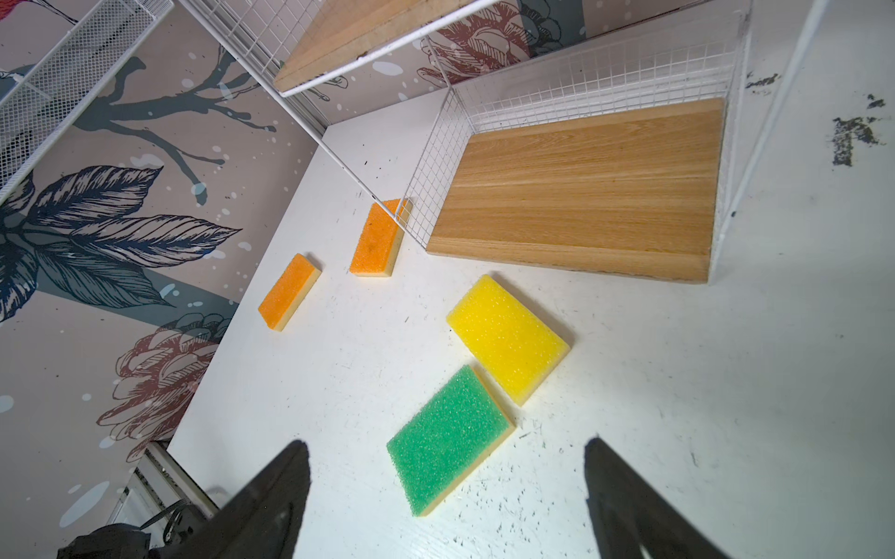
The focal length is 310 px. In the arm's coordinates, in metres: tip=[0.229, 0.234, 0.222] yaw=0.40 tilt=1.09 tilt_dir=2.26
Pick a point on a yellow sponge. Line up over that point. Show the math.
Yellow sponge: at (517, 348)
Going straight down, the gripper lands at: (568, 470)
Error right in the picture ≈ -0.023 m
Error up in the picture ≈ 0.093 m
Picture right, in the arm's axes = (cos(yaw), sin(yaw)) = (cos(0.40), sin(0.40)) = (0.921, 0.389)
Picture up, in the arm's axes = (-sin(yaw), cos(yaw)) = (-0.389, 0.921)
Move = error right × picture right + error up × picture up = -0.023 × (0.921, 0.389) + 0.093 × (-0.389, 0.921) = (-0.057, 0.077) m
Goal = tip + move = (0.229, 0.234) + (-0.057, 0.077) = (0.172, 0.311) m
Length of the move = √((-0.057)² + 0.077²) = 0.096 m
Lined up before moving (within 0.02 m)? 0.096 ≥ 0.02, so no
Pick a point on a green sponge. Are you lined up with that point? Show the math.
Green sponge: at (461, 426)
Going straight down, the gripper lands at: (568, 470)
Error right in the picture ≈ -0.084 m
Error up in the picture ≈ 0.035 m
Picture right, in the arm's axes = (cos(yaw), sin(yaw)) = (cos(0.40), sin(0.40)) = (0.921, 0.389)
Picture up, in the arm's axes = (-sin(yaw), cos(yaw)) = (-0.389, 0.921)
Move = error right × picture right + error up × picture up = -0.084 × (0.921, 0.389) + 0.035 × (-0.389, 0.921) = (-0.091, 0.000) m
Goal = tip + move = (0.229, 0.234) + (-0.091, 0.000) = (0.138, 0.234) m
Length of the move = √((-0.091)² + 0.000²) = 0.091 m
Lined up (within 0.02 m)? 0.091 ≥ 0.02, so no
